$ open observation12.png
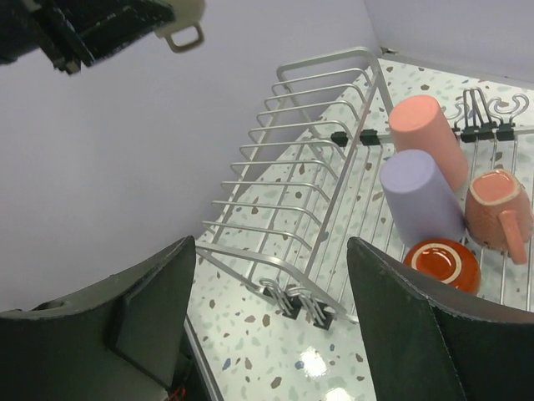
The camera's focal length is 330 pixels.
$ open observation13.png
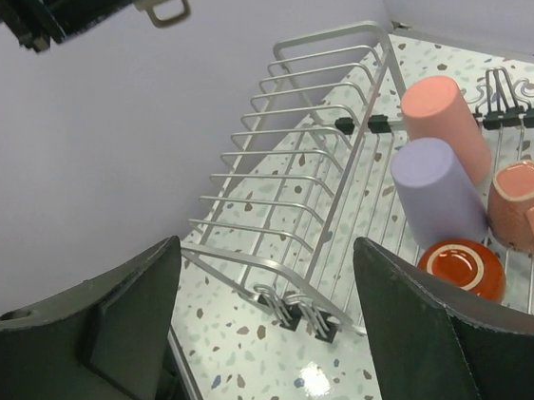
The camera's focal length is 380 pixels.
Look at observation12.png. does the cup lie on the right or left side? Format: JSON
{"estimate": "right"}
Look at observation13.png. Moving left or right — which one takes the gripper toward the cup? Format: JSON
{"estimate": "right"}
